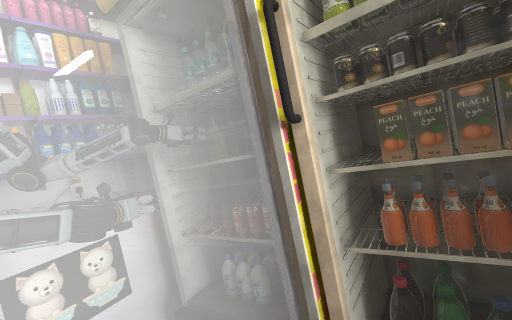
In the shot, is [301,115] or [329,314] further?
[329,314]

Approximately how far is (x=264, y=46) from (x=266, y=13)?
8.7cm

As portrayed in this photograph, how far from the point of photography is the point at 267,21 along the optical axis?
647 millimetres

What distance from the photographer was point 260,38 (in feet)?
2.329

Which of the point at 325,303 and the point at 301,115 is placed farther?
the point at 325,303

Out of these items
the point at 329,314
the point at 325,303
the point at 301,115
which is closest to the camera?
the point at 301,115

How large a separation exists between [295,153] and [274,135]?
96 mm

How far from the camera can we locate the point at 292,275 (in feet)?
2.231

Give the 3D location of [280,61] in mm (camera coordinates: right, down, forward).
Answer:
(65, -262, 650)

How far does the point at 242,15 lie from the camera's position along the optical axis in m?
0.653

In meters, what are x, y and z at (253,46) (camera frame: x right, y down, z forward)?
(-0.007, -0.315, 0.678)

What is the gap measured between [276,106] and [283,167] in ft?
0.599

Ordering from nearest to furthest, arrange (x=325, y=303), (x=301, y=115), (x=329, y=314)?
(x=301, y=115) → (x=329, y=314) → (x=325, y=303)

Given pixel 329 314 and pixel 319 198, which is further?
pixel 329 314

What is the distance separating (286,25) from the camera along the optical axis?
0.680 metres

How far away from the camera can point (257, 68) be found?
0.679 metres

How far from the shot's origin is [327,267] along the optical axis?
0.731 metres

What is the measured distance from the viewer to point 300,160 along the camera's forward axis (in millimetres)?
724

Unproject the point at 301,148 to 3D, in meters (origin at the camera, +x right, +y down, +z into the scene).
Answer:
(0.133, -0.034, 0.715)

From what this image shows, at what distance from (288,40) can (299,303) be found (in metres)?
0.738

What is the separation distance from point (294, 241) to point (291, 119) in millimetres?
376

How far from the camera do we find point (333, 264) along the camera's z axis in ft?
2.361

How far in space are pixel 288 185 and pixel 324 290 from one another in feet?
1.128
